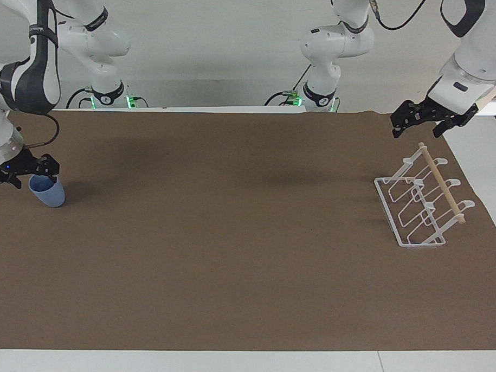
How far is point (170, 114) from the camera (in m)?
1.235
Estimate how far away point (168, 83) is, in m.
1.918
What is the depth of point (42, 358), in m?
0.764
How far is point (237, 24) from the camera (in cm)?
162.5
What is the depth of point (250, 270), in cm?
89.5
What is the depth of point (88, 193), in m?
1.026
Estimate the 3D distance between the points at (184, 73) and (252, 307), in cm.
137.7
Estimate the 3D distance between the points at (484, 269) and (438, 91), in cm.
64.3
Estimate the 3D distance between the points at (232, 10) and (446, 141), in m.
1.057
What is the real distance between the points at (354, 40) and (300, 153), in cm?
40.7
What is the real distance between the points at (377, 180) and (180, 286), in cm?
69.7
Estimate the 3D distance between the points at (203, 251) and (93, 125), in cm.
62.0
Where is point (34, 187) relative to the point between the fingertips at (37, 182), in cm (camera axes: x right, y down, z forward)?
-3.5, 1.6, 5.3
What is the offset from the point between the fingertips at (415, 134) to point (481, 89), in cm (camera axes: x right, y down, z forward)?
-1.5, -4.8, -20.0
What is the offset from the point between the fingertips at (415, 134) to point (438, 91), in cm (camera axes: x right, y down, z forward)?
-7.7, -4.8, -18.7
